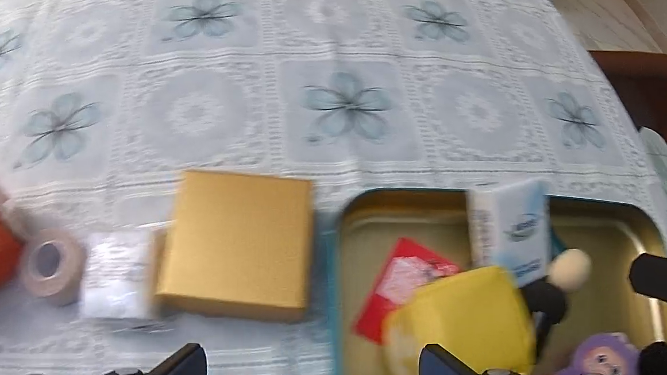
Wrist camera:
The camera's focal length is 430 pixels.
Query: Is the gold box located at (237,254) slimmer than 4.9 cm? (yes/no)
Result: no
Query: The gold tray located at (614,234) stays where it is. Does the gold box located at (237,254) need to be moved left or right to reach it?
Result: right
